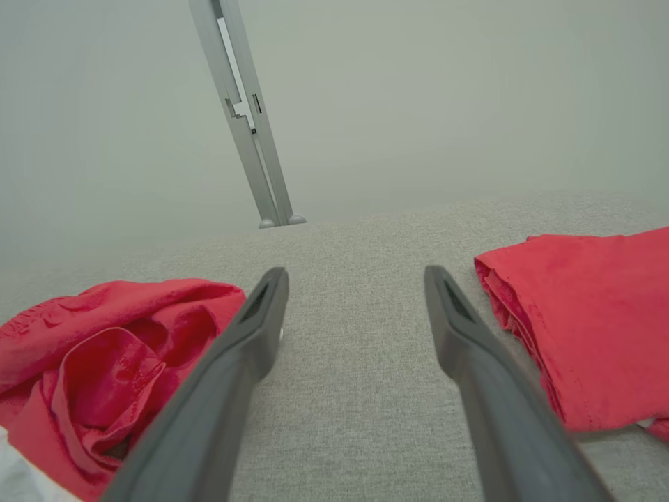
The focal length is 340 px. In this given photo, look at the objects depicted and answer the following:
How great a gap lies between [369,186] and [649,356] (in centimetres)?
61.2

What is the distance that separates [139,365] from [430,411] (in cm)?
17.6

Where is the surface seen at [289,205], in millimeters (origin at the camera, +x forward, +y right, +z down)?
(787, -103, -104)

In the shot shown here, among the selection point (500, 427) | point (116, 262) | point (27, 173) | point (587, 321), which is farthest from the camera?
point (27, 173)

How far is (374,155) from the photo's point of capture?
2.351ft

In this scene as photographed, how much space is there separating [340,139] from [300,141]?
0.08m

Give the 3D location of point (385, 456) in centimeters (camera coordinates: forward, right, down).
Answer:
(18.8, 2.8, 11.4)

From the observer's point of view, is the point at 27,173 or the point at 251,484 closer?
the point at 251,484

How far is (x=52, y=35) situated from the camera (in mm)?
615

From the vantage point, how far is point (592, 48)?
59.9 centimetres

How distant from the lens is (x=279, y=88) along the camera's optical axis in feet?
2.14

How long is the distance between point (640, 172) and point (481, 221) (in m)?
0.62

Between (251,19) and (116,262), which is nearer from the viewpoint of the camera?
(116,262)

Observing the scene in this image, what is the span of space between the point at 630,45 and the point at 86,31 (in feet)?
3.27

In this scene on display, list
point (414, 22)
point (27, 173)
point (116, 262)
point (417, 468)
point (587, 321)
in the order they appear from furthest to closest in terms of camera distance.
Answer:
point (27, 173), point (414, 22), point (116, 262), point (587, 321), point (417, 468)

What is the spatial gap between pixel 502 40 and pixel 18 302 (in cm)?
83.2

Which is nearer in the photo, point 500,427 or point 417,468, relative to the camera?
point 500,427

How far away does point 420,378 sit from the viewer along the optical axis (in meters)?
0.22

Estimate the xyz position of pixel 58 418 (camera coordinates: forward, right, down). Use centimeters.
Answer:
(19.0, -15.5, 9.4)

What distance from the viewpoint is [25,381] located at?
229 millimetres

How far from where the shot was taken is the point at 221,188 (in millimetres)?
768

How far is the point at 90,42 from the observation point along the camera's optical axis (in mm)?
620

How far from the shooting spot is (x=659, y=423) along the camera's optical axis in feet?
0.54
